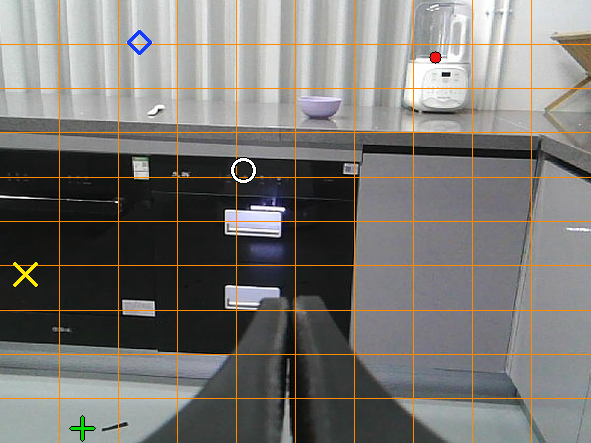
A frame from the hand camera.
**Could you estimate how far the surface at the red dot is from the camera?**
That's 6.0 feet.

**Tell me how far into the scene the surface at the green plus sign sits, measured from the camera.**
Its depth is about 4.9 feet.

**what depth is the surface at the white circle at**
The depth is 4.8 feet.

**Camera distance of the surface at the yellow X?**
Maybe 5.3 feet.

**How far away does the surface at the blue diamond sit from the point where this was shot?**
Maybe 6.6 feet.

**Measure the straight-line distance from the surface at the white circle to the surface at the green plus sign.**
Around 2.7 feet, point to point.

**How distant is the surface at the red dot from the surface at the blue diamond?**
Approximately 3.6 feet.

